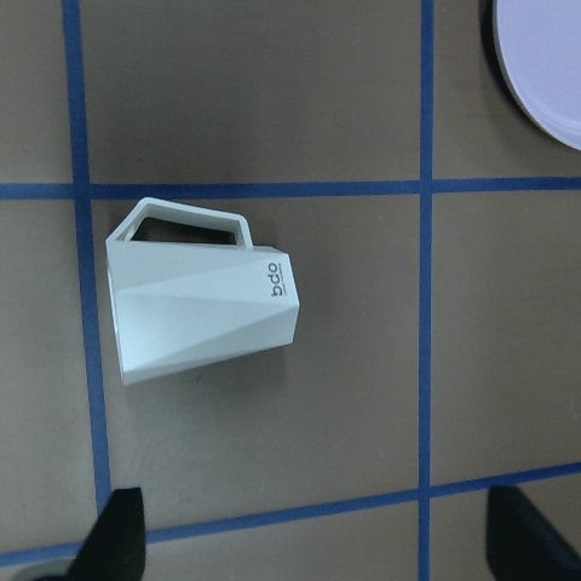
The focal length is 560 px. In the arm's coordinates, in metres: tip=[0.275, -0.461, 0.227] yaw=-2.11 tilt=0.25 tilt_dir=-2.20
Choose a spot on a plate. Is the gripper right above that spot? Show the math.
Plate: at (579, 59)
Spot straight below the gripper: (222, 355)
Gap right in the picture ≈ 0.286 m
Gap up in the picture ≈ 0.197 m
Picture right, in the arm's axes = (cos(yaw), sin(yaw)) = (cos(-2.11), sin(-2.11)) = (-0.513, -0.858)
Picture up, in the arm's axes = (-sin(yaw), cos(yaw)) = (0.858, -0.513)
Move = gap right × picture right + gap up × picture up = 0.286 × (-0.513, -0.858) + 0.197 × (0.858, -0.513) = (0.022, -0.346) m
New position = tip + move = (0.275, -0.461) + (0.022, -0.346) = (0.297, -0.807) m
Length of the move = √(0.022² + (-0.346)²) = 0.347 m
Lined up (within 0.02 m)? 0.347 ≥ 0.02, so no
